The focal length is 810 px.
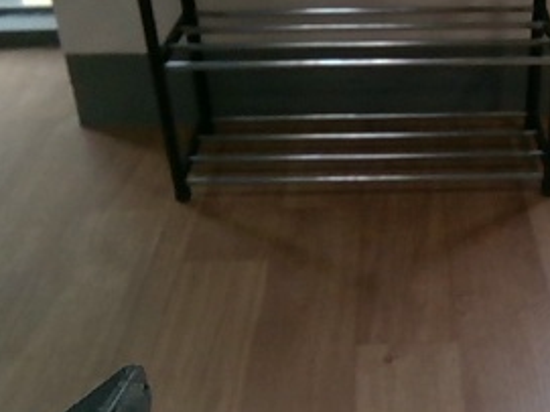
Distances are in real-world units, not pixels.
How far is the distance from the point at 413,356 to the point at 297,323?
0.136 m

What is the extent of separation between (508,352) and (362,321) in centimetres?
16.1

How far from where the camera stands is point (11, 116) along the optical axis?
1383 mm

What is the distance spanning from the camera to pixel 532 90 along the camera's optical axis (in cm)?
113.9

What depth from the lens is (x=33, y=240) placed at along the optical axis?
1067 mm

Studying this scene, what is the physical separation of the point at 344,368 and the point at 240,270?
21.0 cm

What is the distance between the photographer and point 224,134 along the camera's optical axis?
124.9 centimetres

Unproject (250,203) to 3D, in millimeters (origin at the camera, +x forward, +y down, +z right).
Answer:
(1090, -2, -28)

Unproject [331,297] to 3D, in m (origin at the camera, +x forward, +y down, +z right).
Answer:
(0.912, 0.103, 0.065)

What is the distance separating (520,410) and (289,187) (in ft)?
1.588

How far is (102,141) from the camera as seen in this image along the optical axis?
1.282 meters

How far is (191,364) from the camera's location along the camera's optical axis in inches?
33.56

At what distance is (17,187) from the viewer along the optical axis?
3.888 ft

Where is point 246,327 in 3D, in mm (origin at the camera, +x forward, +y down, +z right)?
(887, 131, -28)

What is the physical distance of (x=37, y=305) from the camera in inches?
37.74

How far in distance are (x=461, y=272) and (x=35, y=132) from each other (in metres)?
0.731

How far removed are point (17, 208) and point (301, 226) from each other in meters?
0.382

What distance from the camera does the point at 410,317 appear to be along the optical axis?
869 millimetres
